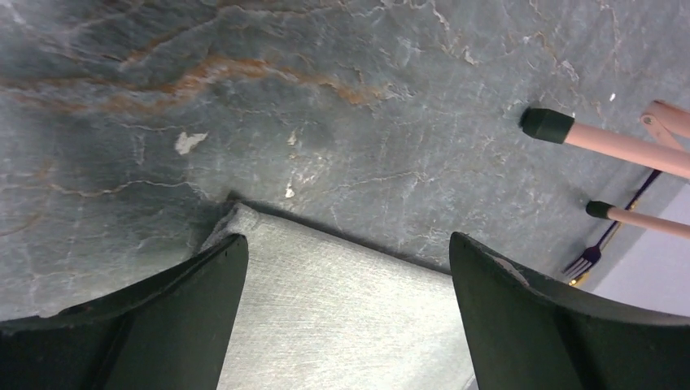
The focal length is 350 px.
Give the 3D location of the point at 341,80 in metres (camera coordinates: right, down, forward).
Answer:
(-0.004, -0.045, 0.138)

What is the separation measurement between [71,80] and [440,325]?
338mm

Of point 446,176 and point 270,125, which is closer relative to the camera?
point 270,125

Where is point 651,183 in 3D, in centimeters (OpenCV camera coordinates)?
(42.6, -1.8, 49.3)

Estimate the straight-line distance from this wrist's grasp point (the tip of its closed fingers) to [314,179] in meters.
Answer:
0.031

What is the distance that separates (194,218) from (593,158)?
363mm

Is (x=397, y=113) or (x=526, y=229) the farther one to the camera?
(x=526, y=229)

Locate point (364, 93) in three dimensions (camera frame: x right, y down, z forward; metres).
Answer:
(0.006, -0.043, 0.148)

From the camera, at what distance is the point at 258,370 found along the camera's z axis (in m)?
0.212

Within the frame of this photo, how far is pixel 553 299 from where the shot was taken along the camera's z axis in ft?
0.257

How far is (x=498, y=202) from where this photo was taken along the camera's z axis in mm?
273

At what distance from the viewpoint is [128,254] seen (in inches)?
5.01

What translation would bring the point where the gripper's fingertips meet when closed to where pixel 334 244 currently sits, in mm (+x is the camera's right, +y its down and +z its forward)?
(-7, 8, 40)

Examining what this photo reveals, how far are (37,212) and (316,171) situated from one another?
9.5cm

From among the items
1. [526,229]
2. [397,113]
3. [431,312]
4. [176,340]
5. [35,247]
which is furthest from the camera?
[526,229]

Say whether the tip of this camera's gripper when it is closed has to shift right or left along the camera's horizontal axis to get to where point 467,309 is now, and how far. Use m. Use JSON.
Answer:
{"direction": "right", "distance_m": 0.044}

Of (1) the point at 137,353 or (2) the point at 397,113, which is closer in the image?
(1) the point at 137,353

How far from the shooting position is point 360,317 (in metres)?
0.248

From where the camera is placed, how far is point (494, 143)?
0.734 feet

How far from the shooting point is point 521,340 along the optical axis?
86 mm

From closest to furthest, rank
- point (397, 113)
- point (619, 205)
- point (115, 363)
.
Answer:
point (115, 363) → point (397, 113) → point (619, 205)

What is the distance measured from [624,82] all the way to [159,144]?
342mm

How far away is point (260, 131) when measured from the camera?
0.131 m

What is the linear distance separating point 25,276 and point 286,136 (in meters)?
0.097

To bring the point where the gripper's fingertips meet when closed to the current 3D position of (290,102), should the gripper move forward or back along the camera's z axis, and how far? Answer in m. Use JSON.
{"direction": "back", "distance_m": 0.018}

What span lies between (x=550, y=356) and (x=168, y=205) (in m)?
0.124

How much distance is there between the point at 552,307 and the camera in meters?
0.073
